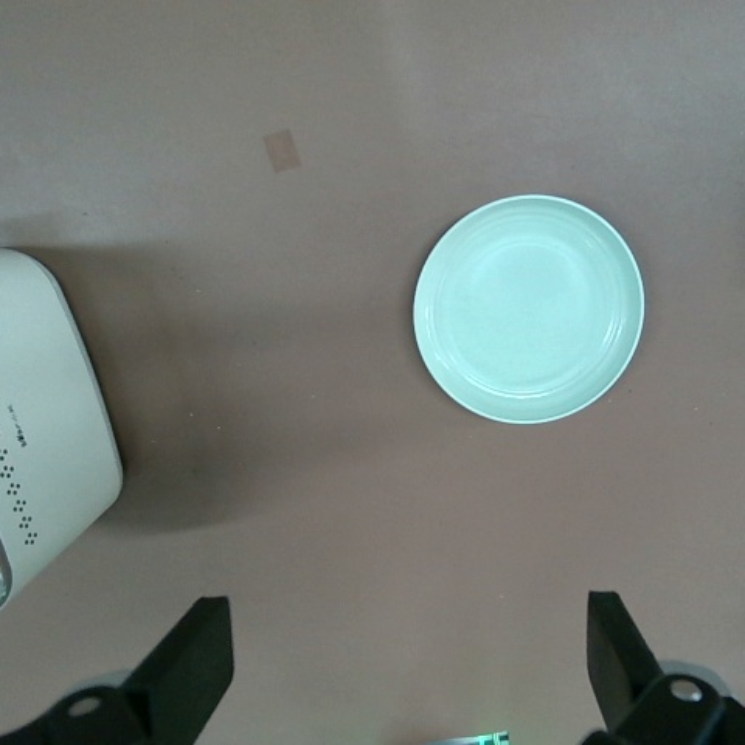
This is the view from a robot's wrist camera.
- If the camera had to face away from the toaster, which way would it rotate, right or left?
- right
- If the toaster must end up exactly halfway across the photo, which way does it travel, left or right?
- right
